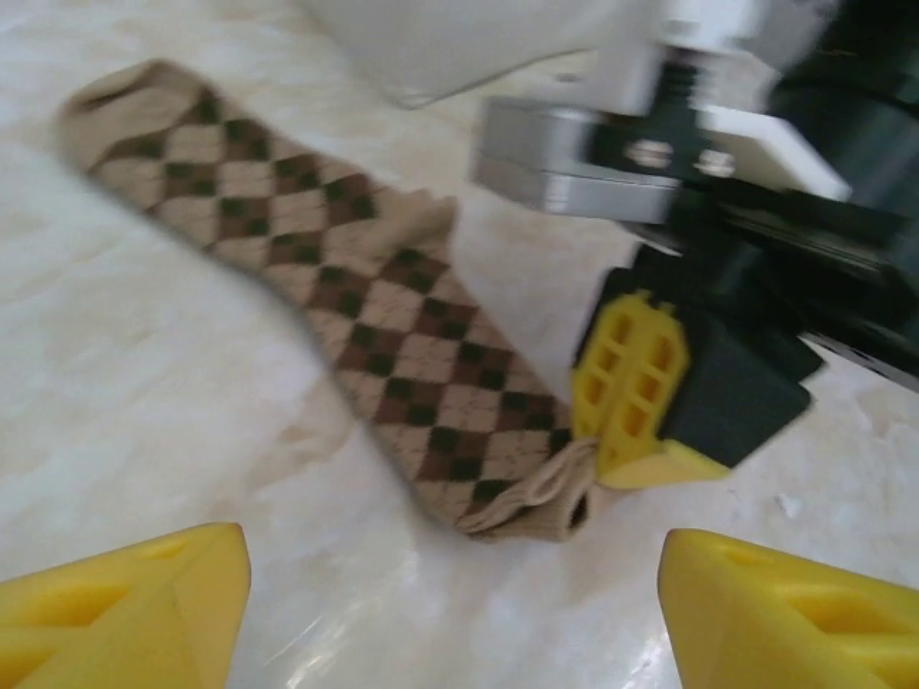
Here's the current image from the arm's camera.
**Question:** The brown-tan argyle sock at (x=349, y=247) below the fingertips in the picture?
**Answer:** No.

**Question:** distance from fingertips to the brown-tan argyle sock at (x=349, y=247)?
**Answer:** 188 mm.

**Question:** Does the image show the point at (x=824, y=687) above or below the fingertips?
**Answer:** Below.

